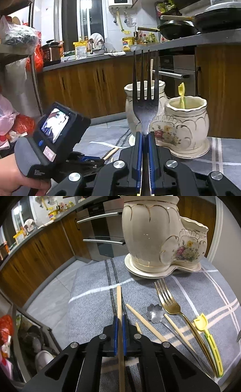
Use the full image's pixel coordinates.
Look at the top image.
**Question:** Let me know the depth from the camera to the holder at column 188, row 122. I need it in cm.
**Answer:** 22 cm

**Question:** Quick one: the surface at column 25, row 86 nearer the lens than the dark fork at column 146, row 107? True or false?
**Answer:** false

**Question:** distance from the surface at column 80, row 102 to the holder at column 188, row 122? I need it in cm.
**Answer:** 150 cm

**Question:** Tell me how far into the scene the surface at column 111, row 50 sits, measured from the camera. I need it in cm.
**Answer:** 195 cm

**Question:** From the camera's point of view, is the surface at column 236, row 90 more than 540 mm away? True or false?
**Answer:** false

